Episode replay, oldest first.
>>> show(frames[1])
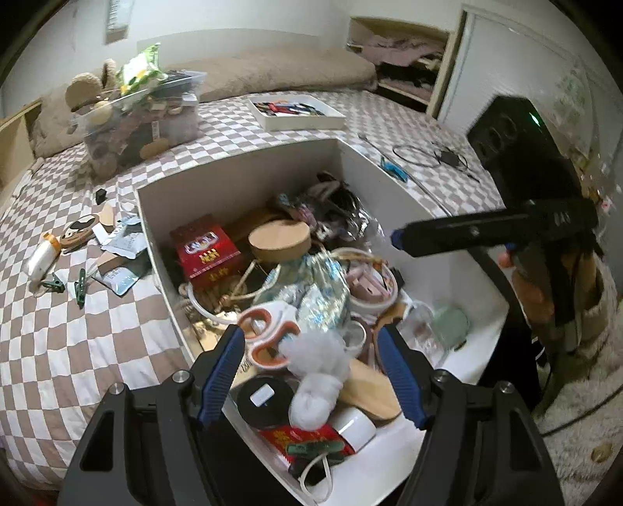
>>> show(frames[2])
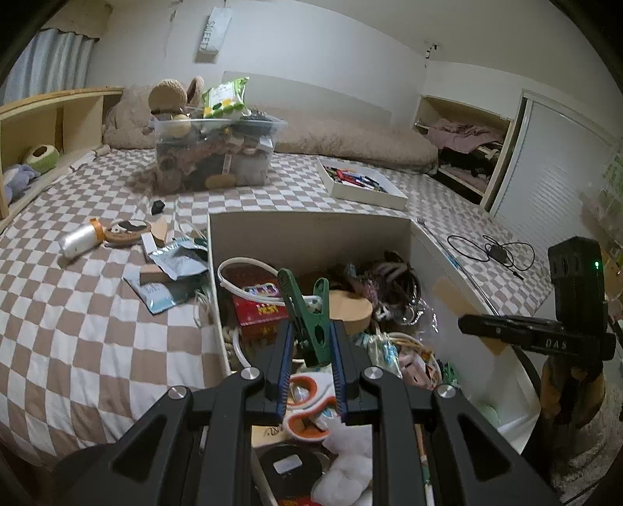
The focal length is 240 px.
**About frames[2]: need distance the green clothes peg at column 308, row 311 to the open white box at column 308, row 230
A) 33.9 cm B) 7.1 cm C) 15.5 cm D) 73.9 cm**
C) 15.5 cm

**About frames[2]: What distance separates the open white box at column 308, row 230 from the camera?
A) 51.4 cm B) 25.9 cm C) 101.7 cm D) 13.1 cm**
B) 25.9 cm

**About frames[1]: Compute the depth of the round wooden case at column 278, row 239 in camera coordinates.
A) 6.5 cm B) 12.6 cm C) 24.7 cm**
C) 24.7 cm

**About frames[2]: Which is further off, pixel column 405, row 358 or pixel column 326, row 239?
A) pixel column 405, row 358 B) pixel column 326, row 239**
B) pixel column 326, row 239

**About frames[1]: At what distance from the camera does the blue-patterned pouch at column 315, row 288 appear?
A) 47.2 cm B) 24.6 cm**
B) 24.6 cm

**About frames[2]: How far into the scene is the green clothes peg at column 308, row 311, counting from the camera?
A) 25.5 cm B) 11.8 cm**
B) 11.8 cm

